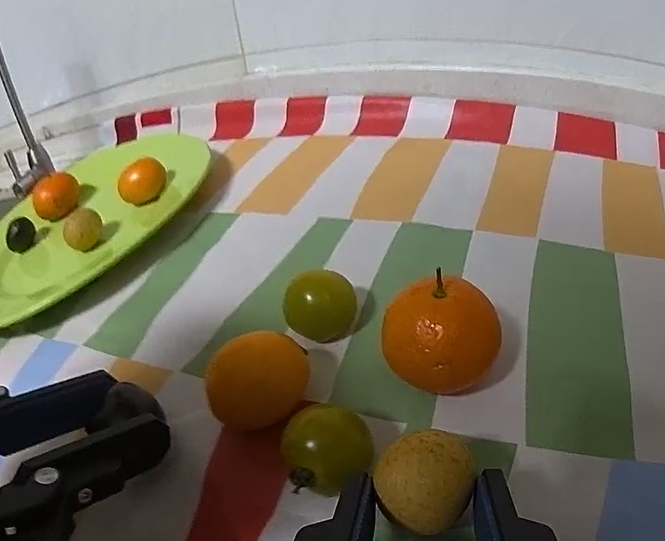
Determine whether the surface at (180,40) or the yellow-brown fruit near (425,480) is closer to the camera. The yellow-brown fruit near (425,480).
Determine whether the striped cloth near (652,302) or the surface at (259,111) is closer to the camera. The striped cloth near (652,302).
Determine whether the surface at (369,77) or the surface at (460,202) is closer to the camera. The surface at (460,202).
